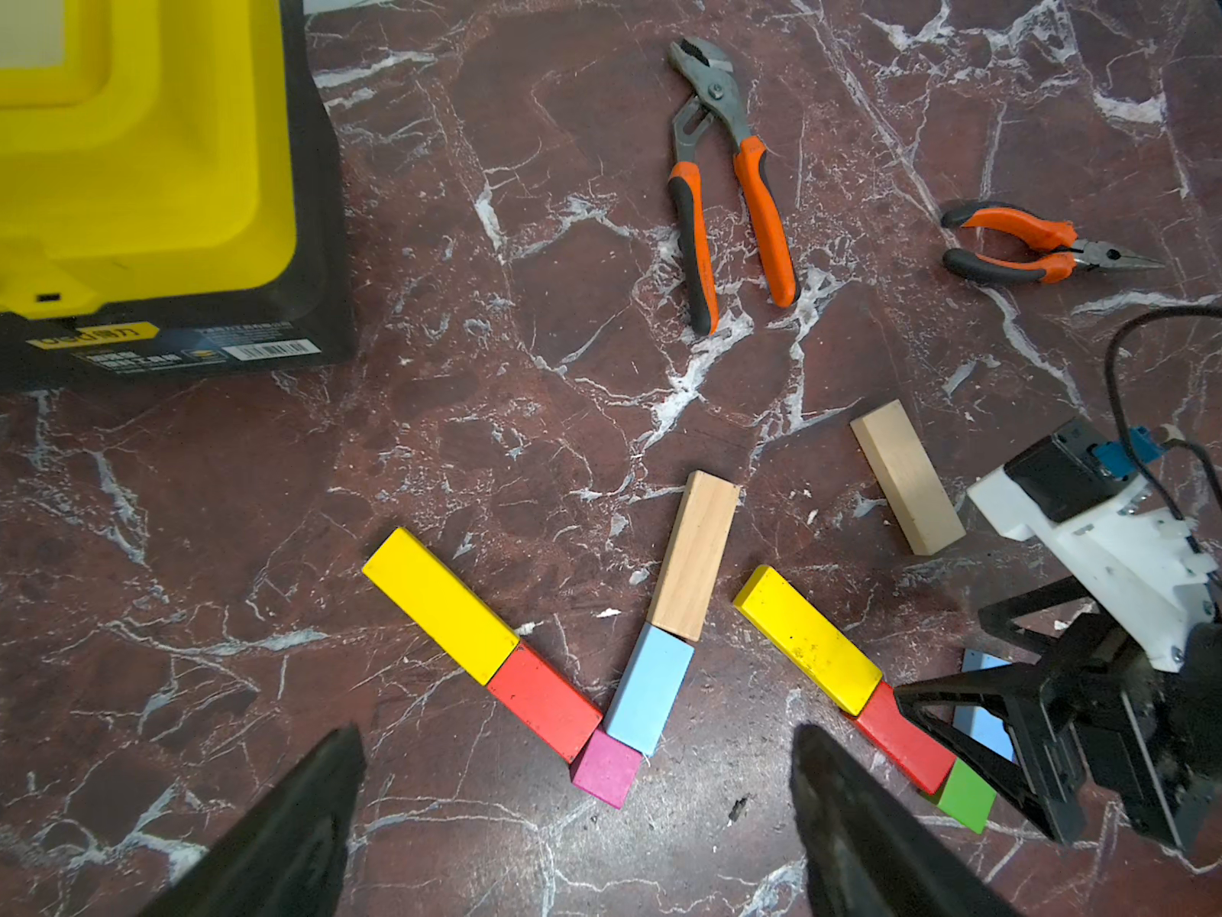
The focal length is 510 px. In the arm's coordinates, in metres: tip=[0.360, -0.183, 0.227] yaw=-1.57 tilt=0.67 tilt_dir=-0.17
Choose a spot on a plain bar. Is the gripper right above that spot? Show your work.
Plain bar: at (906, 487)
Going straight down, the gripper lands at: (525, 620)
Error right in the picture ~ 0.238 m
Error up in the picture ~ 0.075 m
Picture right, in the arm's axes = (cos(yaw), sin(yaw)) = (cos(-1.57), sin(-1.57)) = (0.001, -1.000)
Picture up, in the arm's axes = (-sin(yaw), cos(yaw)) = (1.000, 0.001)
Move = error right * picture right + error up * picture up = 0.238 * (0.001, -1.000) + 0.075 * (1.000, 0.001) = (0.075, -0.238) m
New position = tip + move = (0.360, -0.183) + (0.075, -0.238) = (0.435, -0.421) m
Distance to move = sqrt(0.075**2 + (-0.238)**2) = 0.250 m
Lined up (within 0.02 m)? 0.250 >= 0.02, so no
